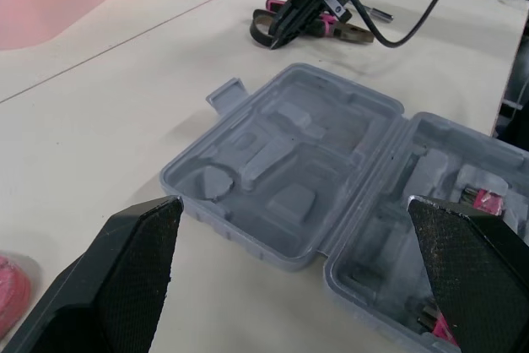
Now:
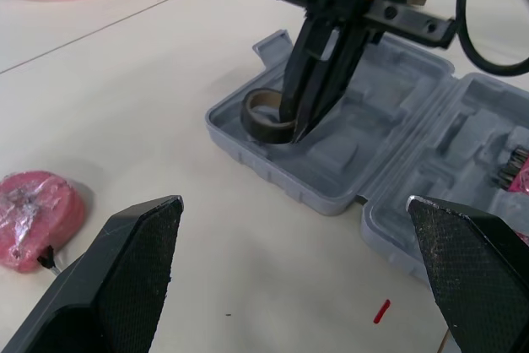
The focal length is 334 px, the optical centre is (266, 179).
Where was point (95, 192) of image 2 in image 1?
[43, 268]
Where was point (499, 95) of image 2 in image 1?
[447, 133]
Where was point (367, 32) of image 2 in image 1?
moved
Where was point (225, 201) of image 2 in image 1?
[184, 266]
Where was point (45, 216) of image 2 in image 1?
out of view
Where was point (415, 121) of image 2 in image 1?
[370, 165]
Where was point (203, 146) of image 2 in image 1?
hidden
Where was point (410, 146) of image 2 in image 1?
[367, 193]
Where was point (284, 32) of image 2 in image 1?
[238, 80]
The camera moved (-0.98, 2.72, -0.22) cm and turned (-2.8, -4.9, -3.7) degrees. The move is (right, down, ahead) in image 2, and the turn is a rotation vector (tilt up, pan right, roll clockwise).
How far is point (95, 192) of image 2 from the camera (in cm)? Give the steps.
Same point in image 1: (43, 268)
Lens distortion: small
Corrected for the turn = (43, 268) rotated by (2.8, 4.9, 3.7) degrees = (80, 234)
Disparity in y = 234 - 192 = 42 px
Pixels from centre = 234 - 179 = 55 px
Depth = (focal length × move down - pixels from centre × move ahead) / disparity = (334 × 2.72 - 55 × (-0.22)) / 42 = (908.48 - (-12.1)) / 42 = 920.58 / 42 = 21.9 cm
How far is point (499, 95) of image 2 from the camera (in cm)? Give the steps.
Same point in image 1: (447, 133)
Lens distortion: small
Corrected for the turn = (447, 133) rotated by (2.8, 4.9, 3.7) degrees = (491, 127)
Disparity in y = 127 - 95 = 32 px
Pixels from centre = 127 - 179 = -52 px
Depth = (focal length × move down - pixels from centre × move ahead) / disparity = (334 × 2.72 - (-52) × (-0.22)) / 32 = (908.48 - 11.44) / 32 = 897.04 / 32 = 28.0 cm
